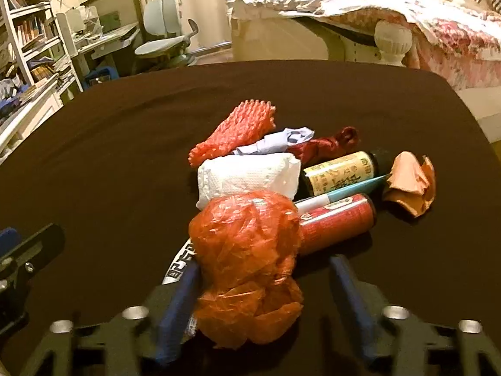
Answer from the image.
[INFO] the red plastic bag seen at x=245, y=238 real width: 38 mm.
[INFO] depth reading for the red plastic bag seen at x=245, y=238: 103 mm.
